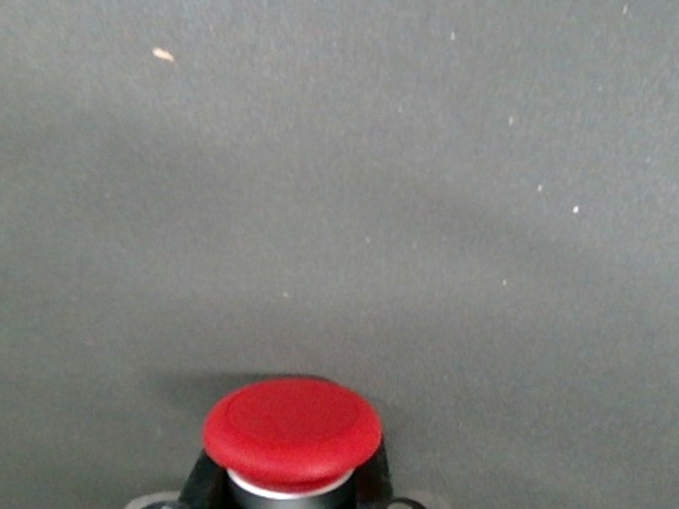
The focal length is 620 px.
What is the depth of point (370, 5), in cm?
14.2
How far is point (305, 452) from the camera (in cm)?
12.5
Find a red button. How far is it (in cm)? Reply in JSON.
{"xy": [290, 436], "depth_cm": 12.9}
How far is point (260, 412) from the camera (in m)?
0.138
